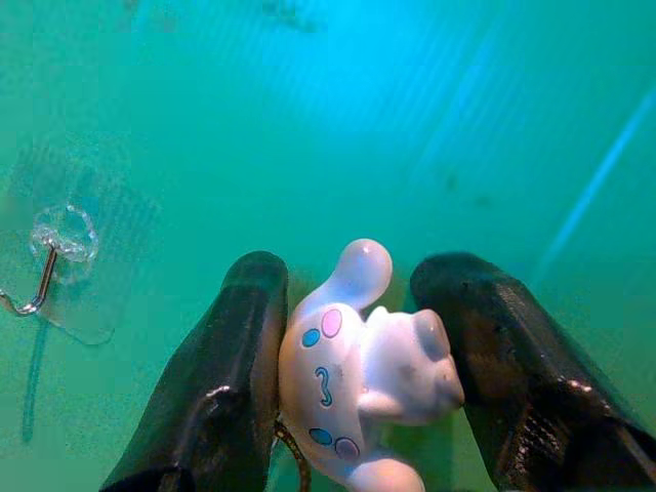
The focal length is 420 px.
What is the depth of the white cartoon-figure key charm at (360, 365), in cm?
8.3
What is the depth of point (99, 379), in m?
0.14
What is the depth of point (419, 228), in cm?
10.8
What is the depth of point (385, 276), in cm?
9.6
